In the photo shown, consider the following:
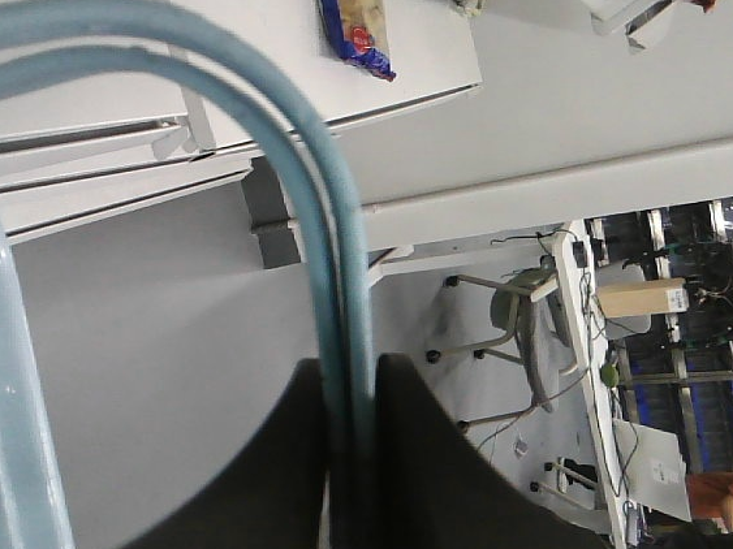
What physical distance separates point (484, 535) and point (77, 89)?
374 millimetres

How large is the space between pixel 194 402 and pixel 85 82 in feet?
3.654

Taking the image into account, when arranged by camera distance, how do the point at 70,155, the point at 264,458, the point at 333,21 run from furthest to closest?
the point at 333,21 > the point at 70,155 > the point at 264,458

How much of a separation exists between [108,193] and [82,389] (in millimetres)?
369

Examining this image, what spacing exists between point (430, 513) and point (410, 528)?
0.012 meters

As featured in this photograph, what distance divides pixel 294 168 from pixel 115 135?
13.37 inches

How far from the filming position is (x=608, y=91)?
1.236 metres

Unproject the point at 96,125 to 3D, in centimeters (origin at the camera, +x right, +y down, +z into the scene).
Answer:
(-15.9, -8.8, 37.6)

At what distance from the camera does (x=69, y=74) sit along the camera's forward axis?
0.364 metres

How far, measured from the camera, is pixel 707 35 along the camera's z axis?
114.8 cm

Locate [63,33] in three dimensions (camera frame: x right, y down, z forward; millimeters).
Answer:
(-205, -163, 427)

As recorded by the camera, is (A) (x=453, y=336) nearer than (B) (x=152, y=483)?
No

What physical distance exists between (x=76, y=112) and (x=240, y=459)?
33.9 cm

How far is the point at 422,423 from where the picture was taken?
9.4 centimetres

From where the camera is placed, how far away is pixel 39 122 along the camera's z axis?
341 mm

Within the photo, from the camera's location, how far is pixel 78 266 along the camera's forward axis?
1172 millimetres

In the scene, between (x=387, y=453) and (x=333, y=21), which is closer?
(x=387, y=453)

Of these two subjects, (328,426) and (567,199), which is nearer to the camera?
(328,426)

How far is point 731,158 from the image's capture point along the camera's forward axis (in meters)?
1.198

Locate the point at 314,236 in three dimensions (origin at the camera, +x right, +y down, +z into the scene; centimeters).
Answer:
(-0.8, -0.6, 9.9)

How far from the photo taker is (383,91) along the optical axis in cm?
76.7

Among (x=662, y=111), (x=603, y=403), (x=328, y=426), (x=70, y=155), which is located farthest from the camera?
(x=603, y=403)

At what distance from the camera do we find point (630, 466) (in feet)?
6.803
